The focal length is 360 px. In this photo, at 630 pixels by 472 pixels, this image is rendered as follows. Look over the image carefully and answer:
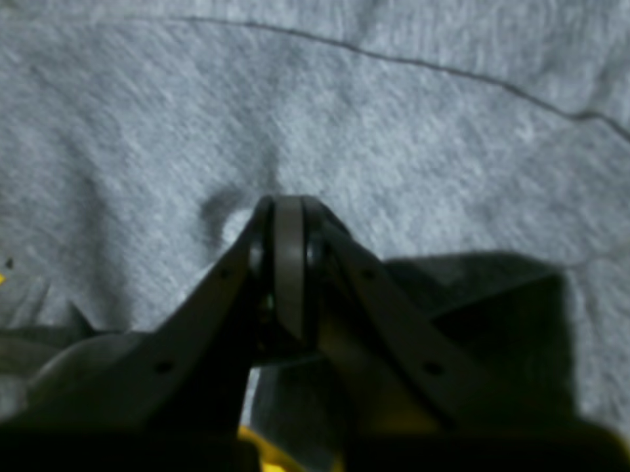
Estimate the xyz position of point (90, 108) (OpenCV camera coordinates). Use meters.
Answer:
(-0.079, -0.045, 0.122)

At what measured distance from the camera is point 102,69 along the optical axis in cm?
12.3

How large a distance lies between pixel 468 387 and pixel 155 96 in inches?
4.85

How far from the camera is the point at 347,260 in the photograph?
0.295 feet

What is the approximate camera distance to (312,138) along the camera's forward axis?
0.114m

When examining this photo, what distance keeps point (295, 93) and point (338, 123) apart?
18mm

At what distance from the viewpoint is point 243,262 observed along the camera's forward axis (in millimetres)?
88

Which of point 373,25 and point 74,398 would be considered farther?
point 373,25

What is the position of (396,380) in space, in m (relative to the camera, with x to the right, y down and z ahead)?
(0.014, 0.025, 0.063)

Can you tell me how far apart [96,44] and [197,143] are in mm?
55

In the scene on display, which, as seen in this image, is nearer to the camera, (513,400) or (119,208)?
(513,400)

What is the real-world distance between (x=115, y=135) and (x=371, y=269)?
100mm

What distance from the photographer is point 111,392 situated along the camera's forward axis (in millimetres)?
52

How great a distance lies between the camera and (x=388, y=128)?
107mm

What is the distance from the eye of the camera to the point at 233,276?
8.3cm

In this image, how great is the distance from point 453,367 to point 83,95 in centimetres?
14.1

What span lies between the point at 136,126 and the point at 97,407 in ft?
0.329

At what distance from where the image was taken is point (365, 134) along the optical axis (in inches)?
4.28

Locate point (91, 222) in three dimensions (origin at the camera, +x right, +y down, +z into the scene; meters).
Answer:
(-0.079, -0.005, 0.122)

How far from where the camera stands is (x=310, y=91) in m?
0.115
